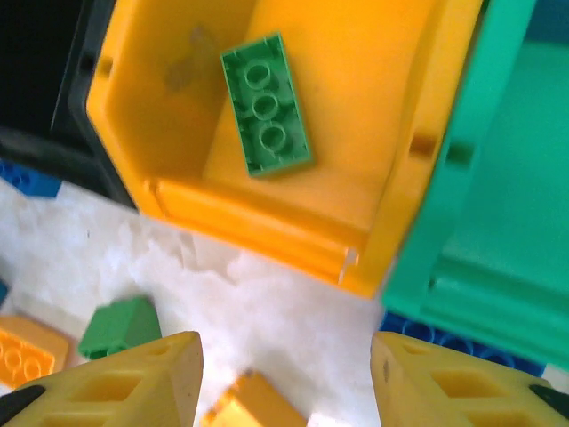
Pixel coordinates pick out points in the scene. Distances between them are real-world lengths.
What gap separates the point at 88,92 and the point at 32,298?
0.179 m

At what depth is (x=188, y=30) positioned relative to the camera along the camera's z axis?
0.497 feet

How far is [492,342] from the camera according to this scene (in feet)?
0.438

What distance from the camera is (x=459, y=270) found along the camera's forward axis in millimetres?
143

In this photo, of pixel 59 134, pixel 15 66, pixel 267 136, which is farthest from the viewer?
pixel 59 134

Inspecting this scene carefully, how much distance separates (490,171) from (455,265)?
0.162 ft

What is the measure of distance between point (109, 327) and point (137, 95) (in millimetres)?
127

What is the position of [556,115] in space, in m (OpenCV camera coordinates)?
(0.123, -0.046, 0.156)

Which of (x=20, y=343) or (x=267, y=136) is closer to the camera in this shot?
(x=267, y=136)

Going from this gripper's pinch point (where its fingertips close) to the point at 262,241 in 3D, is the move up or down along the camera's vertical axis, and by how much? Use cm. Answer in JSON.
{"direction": "up", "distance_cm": 2.5}

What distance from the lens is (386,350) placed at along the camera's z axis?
0.080m

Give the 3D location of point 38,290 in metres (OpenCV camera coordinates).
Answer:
(-0.168, 0.050, 0.236)

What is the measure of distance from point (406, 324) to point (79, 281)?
20.2 cm

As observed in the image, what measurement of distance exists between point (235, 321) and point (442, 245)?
0.128 m

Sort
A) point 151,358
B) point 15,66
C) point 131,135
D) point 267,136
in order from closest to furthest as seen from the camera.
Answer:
point 151,358
point 131,135
point 267,136
point 15,66

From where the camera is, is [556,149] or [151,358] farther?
[556,149]

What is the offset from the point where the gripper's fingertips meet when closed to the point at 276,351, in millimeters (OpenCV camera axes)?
(-5, 38, 97)

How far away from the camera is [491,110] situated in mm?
93

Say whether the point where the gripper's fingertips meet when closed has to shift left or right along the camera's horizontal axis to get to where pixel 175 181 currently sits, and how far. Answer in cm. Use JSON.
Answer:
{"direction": "left", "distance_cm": 5.1}

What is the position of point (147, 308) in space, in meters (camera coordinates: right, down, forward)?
(-0.081, 0.053, 0.204)

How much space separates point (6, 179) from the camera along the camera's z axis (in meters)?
0.217

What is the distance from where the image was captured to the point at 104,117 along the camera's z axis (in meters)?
0.128

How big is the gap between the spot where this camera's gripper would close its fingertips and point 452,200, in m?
0.061

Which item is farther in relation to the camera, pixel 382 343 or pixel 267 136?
pixel 267 136

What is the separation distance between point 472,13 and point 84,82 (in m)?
0.132

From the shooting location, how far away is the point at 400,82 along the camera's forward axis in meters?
0.173

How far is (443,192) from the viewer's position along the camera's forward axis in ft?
0.320
